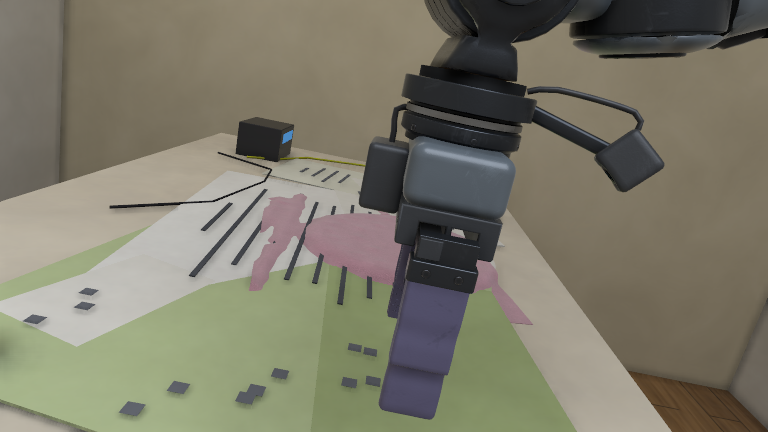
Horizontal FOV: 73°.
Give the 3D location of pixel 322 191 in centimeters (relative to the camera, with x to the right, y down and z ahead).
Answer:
(-15.7, -6.2, 133.1)

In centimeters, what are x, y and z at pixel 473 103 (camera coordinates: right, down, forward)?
(4.2, -5.2, 24.2)

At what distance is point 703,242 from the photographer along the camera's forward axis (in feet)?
7.291

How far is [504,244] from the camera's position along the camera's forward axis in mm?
1210

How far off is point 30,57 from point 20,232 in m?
1.560

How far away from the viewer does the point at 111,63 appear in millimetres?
2137

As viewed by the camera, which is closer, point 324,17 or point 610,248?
point 324,17

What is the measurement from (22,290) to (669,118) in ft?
7.262

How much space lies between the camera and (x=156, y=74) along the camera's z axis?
84.26 inches

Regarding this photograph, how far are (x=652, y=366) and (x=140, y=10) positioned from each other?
2.679m

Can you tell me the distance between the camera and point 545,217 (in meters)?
2.224

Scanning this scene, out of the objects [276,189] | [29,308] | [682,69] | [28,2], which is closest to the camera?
[29,308]

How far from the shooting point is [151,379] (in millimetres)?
500

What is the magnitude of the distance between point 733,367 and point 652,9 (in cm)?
270.0

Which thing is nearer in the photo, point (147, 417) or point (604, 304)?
point (147, 417)

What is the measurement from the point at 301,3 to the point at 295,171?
0.898 meters

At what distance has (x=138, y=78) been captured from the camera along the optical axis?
7.046 feet

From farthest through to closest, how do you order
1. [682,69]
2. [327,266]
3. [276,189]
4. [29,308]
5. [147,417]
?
[682,69] > [276,189] > [327,266] > [29,308] > [147,417]

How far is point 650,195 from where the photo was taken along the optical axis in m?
2.180

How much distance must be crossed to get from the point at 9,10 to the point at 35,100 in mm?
347

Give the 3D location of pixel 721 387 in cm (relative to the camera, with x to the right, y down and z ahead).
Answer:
(154.9, 78.7, 239.6)

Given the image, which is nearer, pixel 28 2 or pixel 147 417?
pixel 147 417

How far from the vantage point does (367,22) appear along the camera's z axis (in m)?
2.051
